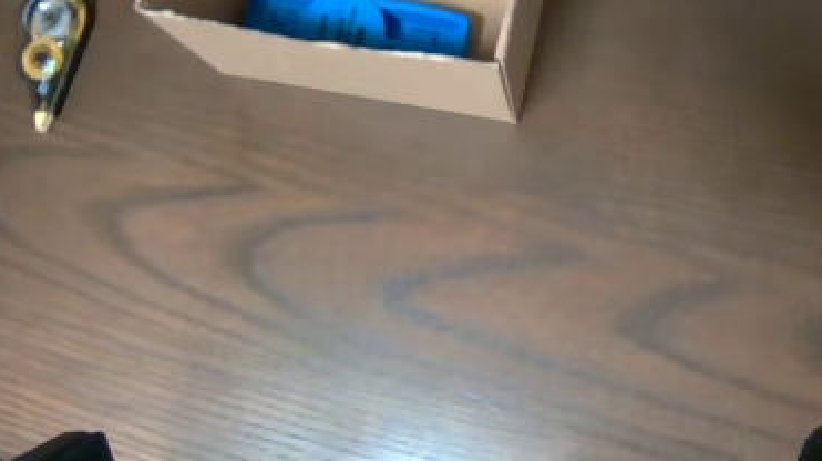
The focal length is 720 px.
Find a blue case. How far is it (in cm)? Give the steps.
Position in the image: (304, 12)
Endpoints: (249, 5), (473, 35)
Span in pixels = √((473 − 249)² + (35 − 5)²) = 226 px
Real span ≈ 13.9 cm
Distance from the camera = focal length × real span ÷ span in pixels = 720 × 13.9 ÷ 226 = 44.3 cm
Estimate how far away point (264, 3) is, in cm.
43.4
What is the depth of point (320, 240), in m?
0.43
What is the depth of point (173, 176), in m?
0.45
